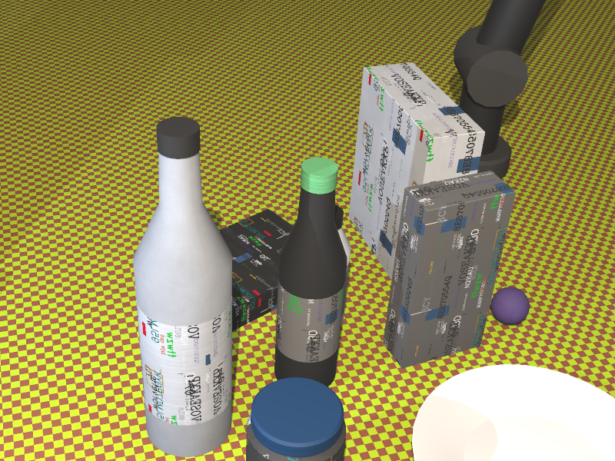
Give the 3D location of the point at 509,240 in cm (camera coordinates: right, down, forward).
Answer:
(24.3, 1.2, 103.2)

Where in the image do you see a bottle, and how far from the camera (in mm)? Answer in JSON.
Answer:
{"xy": [184, 305], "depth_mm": 640}

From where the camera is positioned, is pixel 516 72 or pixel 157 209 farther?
pixel 516 72

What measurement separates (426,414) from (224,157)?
1.694 ft

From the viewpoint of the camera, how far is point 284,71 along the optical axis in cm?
138.8

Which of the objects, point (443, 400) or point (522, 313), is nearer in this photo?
point (443, 400)

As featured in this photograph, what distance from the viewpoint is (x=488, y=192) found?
2.500ft

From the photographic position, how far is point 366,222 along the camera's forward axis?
100.0 centimetres

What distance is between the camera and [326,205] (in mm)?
705

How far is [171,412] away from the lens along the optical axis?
0.708m

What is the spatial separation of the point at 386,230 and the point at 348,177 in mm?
198

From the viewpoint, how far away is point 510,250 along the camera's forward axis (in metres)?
1.015

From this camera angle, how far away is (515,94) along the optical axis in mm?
1065

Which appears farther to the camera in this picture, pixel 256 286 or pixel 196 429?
pixel 256 286

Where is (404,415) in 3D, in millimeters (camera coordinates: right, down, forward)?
(90, 171, 791)

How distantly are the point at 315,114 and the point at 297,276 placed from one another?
1.905 ft

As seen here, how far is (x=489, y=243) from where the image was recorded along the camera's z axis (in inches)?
31.11

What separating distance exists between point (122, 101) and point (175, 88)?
3.46 inches
